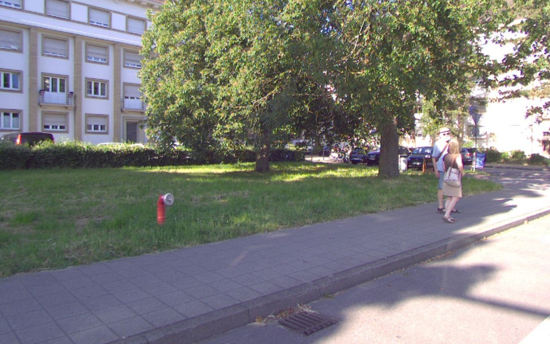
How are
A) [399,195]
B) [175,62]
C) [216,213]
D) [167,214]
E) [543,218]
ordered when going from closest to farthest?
[167,214] → [216,213] → [543,218] → [399,195] → [175,62]

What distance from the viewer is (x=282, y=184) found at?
12728 mm

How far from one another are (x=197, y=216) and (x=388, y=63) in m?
7.03

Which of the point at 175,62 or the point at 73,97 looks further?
the point at 73,97

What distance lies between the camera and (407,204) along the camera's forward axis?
395 inches

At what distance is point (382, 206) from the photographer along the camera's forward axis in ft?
31.0

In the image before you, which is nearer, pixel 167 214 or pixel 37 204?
pixel 167 214

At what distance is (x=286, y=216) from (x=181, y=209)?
2052 mm

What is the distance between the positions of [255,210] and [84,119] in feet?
109

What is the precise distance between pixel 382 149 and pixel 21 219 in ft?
42.9

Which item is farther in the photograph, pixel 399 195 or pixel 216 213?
pixel 399 195

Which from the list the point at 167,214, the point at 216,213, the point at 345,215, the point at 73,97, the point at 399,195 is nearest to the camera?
the point at 167,214

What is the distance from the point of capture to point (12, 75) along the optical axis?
37.2m

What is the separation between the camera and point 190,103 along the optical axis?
16.3 meters

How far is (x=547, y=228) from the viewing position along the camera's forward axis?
8.34 m

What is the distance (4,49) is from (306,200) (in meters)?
32.9

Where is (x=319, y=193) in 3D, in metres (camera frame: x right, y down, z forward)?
(1.09, 0.50, 10.57)

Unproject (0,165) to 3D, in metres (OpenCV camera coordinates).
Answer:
(-12.05, -0.24, 17.72)

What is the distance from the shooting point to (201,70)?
17.8m

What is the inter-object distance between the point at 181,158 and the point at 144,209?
56.9 ft

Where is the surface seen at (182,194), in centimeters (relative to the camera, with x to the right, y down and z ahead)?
(-224, 53, 1011)

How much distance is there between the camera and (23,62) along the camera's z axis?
3262 centimetres

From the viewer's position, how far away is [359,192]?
1093cm
